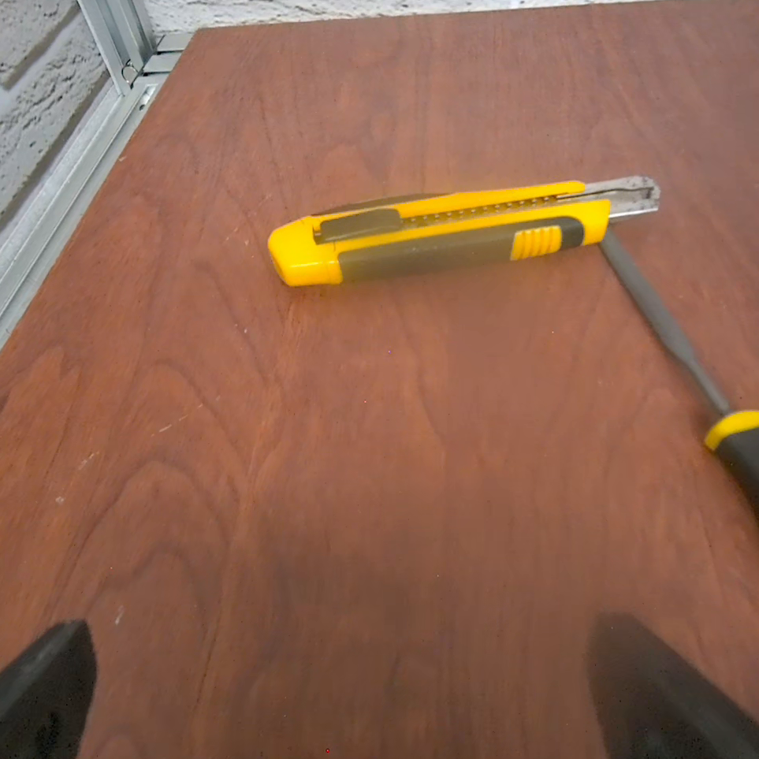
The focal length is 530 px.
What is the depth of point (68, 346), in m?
0.229
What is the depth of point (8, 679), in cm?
7.0
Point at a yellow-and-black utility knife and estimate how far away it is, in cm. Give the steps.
Location: (392, 236)
Edge pixels: (270, 253), (658, 201)
Size in pixels = √((658 − 270)² + (253 − 201)²) = 391 px
Real size ≈ 15.7 cm
Distance from the camera = focal length × real size / size in pixels = 530 × 15.7 / 391 = 21.3 cm
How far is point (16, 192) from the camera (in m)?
0.338
